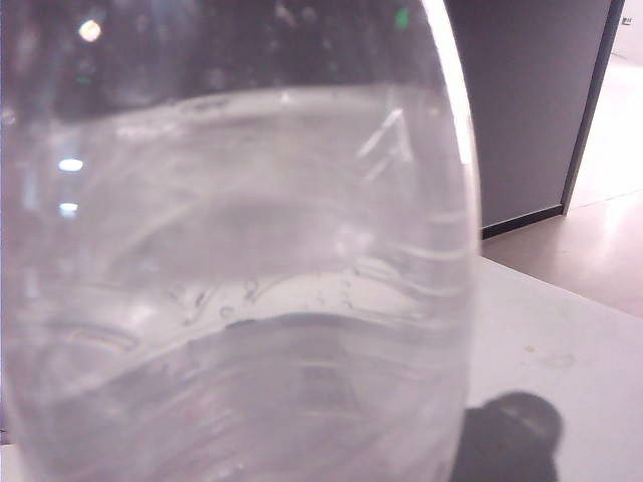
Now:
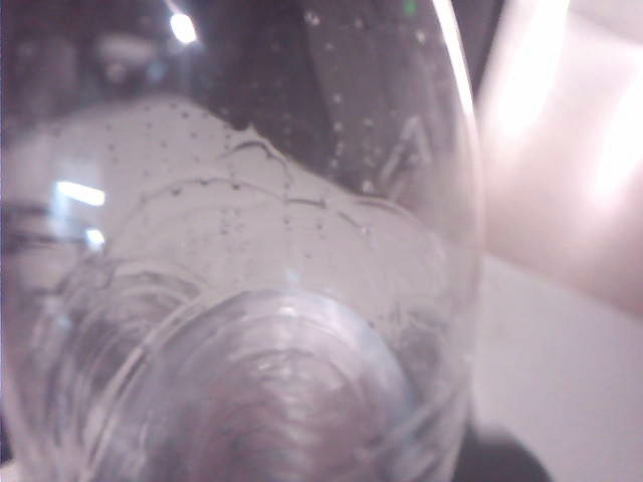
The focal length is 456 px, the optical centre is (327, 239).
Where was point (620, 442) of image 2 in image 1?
out of view
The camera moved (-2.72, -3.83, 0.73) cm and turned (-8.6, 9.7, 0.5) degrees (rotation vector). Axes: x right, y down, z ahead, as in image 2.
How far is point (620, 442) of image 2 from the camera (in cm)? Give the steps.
In image 1: out of view, so can't triangulate
Estimated depth ≈ 24.0 cm
